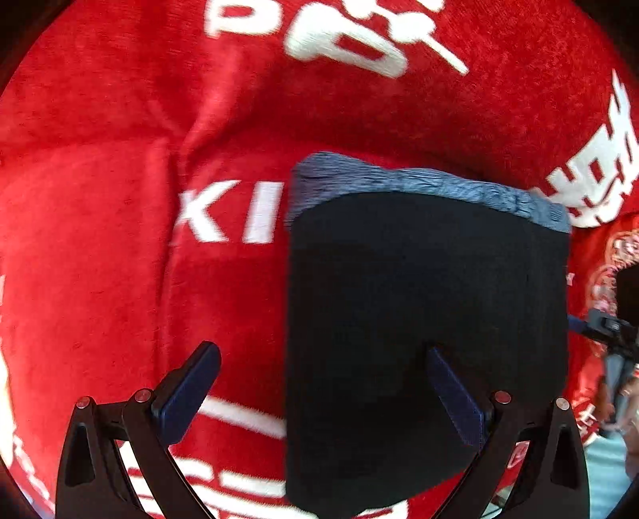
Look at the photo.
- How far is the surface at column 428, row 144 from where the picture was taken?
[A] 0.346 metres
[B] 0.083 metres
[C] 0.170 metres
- [C] 0.170 metres
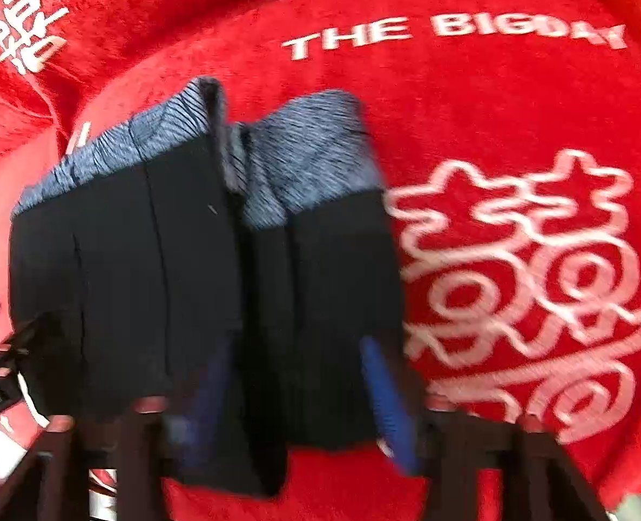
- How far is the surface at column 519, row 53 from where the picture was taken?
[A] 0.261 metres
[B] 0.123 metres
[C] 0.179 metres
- [C] 0.179 metres
